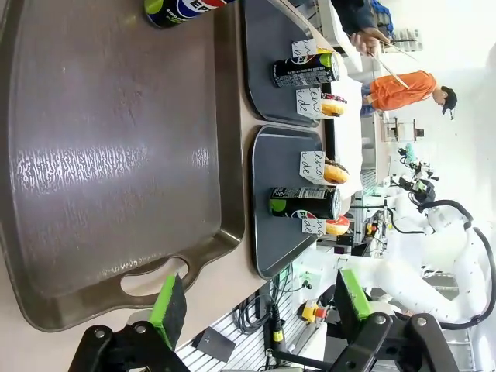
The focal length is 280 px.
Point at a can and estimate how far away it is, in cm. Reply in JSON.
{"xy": [319, 201], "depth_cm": 43.2}
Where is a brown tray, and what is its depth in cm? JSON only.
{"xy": [121, 166], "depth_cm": 23.9}
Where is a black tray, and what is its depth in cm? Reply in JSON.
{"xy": [280, 240], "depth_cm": 51.9}
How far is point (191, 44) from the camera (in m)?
0.303
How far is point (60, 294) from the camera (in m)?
0.186
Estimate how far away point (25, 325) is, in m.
0.154
